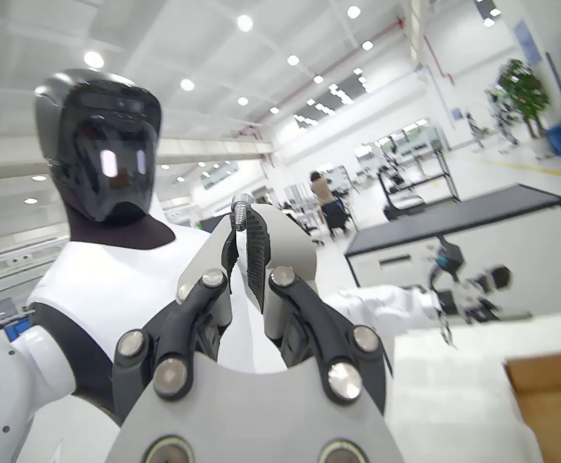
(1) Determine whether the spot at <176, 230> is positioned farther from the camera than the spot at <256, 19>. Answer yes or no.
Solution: No
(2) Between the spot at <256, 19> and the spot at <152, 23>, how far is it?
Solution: 172 cm
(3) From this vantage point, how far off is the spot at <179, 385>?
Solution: 5 cm
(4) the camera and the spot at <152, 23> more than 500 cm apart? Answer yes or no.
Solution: No
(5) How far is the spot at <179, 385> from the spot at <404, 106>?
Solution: 757 cm
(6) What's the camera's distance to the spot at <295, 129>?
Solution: 743 cm
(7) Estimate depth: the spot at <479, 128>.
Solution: 506 cm
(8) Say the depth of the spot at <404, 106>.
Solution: 603 cm
